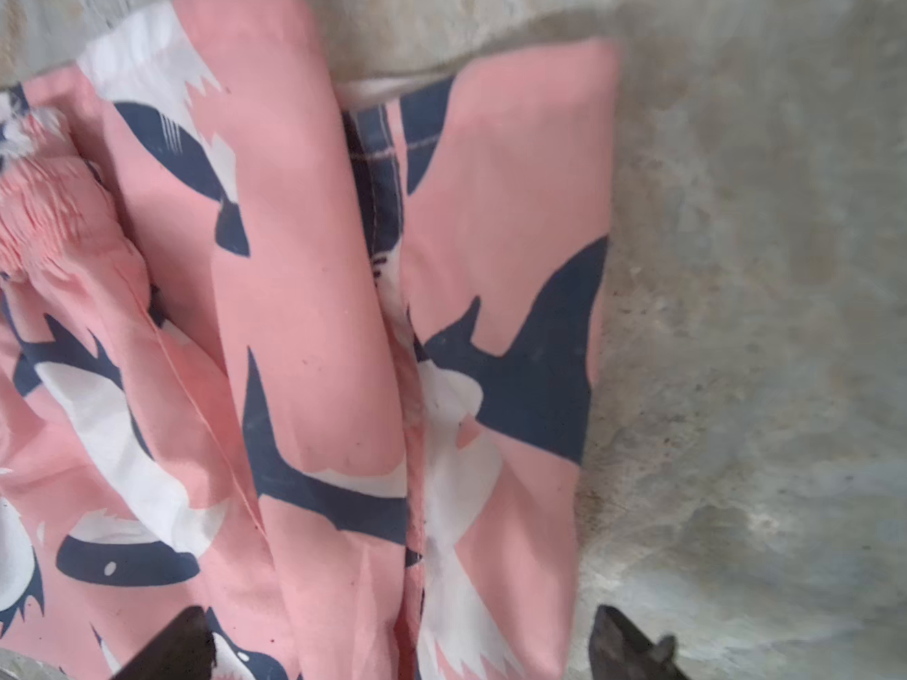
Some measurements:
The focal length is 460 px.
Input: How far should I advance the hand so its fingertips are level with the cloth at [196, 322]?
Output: 0.078m
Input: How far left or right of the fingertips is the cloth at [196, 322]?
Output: Left: 0.060m
